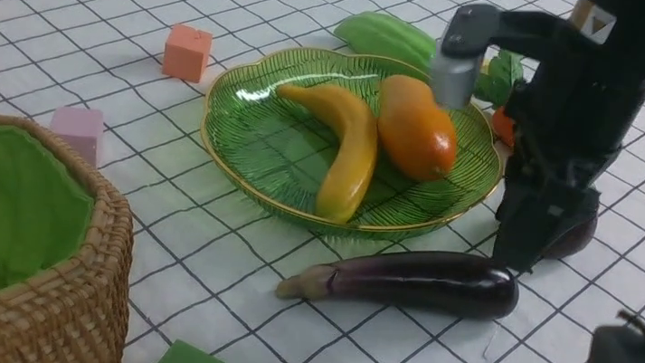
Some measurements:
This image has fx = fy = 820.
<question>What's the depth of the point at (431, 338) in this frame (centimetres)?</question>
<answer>57.0 cm.</answer>
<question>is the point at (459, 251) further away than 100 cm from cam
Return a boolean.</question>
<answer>False</answer>
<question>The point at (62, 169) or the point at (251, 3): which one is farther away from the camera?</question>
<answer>The point at (251, 3).</answer>
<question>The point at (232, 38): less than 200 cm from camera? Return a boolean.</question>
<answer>True</answer>
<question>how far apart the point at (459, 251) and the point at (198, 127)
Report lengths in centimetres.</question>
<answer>25.6 cm.</answer>
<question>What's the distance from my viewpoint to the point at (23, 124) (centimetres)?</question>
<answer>46.9 cm.</answer>
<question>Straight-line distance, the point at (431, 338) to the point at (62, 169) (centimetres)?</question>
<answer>27.5 cm.</answer>
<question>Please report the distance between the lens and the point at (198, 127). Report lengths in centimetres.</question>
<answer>73.0 cm.</answer>
